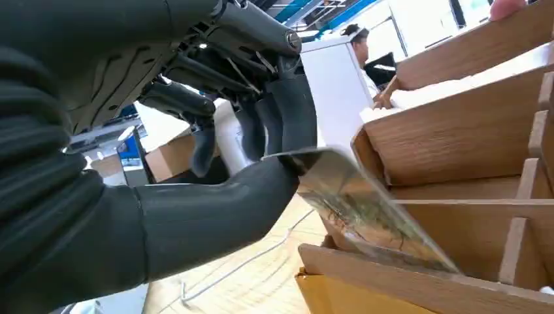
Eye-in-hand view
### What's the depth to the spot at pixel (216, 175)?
~104.8 cm

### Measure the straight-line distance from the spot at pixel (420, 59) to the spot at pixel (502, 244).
~15.4 cm

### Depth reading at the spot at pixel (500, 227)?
~9.4 cm

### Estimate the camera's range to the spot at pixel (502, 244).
~9.6 cm

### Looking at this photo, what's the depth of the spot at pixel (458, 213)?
~10.2 cm

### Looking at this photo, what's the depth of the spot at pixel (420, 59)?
~20.7 cm

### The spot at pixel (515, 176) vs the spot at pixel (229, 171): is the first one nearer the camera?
Yep

